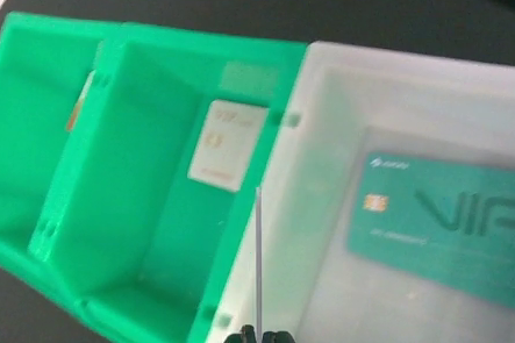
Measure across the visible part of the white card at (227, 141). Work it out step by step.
Actual size ≈ 5.6 cm
Edges: (213, 185), (240, 103)
Apparent size = √((240 - 213)² + (185 - 103)²) = 86 px
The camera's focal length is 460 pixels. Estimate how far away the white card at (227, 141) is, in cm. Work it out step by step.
Distance = focal length · actual size / apparent size = 460 · 5.6 / 86 = 30.0 cm
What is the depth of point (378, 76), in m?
0.179
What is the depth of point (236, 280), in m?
0.190
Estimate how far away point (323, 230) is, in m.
0.232
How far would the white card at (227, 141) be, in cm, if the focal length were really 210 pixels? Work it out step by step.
Distance = focal length · actual size / apparent size = 210 · 5.6 / 86 = 13.7 cm
